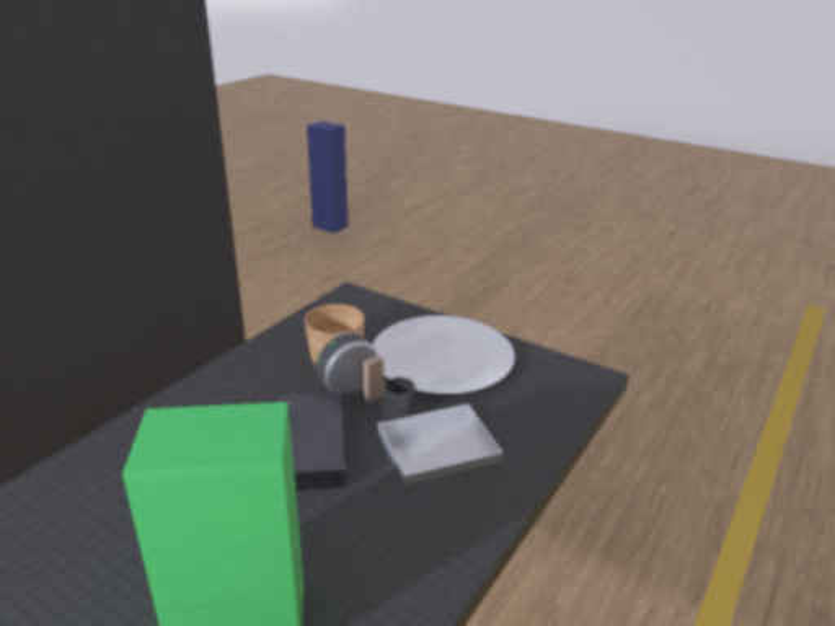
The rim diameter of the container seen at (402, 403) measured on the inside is 1.5 inches.
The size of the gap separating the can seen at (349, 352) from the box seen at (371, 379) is 0.4 inches.
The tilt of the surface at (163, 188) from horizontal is 90°.
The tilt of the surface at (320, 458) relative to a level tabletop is 0°.
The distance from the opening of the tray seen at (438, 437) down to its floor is 0.5 inches.
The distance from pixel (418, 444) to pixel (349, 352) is 6.1 inches.
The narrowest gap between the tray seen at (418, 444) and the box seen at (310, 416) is 1.8 inches.
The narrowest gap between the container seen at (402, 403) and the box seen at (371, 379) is 0.9 inches.
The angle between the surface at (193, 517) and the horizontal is 90°.
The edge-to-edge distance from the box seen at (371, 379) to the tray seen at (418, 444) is 2.5 inches.
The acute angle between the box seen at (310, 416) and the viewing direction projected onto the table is 8°.
